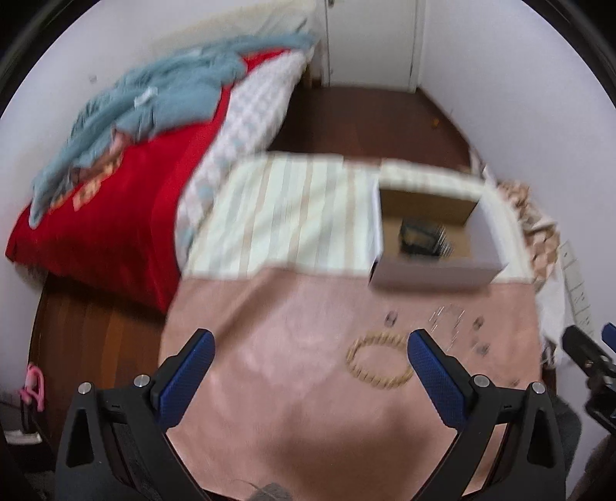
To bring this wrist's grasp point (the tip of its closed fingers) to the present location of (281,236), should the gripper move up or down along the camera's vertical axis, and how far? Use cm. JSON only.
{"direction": "up", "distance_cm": 7.0}

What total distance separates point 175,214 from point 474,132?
1.58 metres

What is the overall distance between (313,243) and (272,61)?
119.0 cm

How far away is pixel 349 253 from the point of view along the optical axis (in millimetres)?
323

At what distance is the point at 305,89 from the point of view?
1749 millimetres

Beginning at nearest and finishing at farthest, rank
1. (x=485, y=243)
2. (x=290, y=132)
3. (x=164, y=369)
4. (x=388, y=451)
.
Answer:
(x=164, y=369), (x=388, y=451), (x=485, y=243), (x=290, y=132)

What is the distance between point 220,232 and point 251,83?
680mm

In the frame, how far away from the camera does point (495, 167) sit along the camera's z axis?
35.44 inches

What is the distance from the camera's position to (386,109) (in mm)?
1464

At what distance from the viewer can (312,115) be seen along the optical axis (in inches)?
56.26

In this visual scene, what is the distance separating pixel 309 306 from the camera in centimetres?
28.8

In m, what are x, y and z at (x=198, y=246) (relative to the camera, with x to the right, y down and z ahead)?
(-0.177, -0.024, 0.344)

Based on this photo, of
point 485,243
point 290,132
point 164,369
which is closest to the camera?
point 164,369

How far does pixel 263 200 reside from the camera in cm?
38.0

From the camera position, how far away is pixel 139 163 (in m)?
0.41

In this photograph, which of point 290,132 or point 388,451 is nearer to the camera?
point 388,451

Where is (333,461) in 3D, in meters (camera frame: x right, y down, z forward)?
(0.026, 0.222, 0.190)

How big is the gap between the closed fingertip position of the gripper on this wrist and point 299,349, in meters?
0.15

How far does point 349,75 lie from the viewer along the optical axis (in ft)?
5.54

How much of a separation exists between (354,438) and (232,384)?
154 mm

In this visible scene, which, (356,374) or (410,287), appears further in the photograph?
(410,287)

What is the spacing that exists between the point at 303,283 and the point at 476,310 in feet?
0.81

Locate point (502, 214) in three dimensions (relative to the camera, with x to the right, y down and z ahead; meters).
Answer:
(0.373, -0.091, 0.339)

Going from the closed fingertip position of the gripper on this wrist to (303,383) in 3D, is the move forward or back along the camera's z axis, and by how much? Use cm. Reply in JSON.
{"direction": "forward", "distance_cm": 11.1}

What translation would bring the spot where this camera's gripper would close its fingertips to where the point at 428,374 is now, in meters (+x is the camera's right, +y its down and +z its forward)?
(0.049, 0.012, -0.049)

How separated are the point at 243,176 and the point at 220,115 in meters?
0.27

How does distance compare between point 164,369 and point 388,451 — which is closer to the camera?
point 164,369
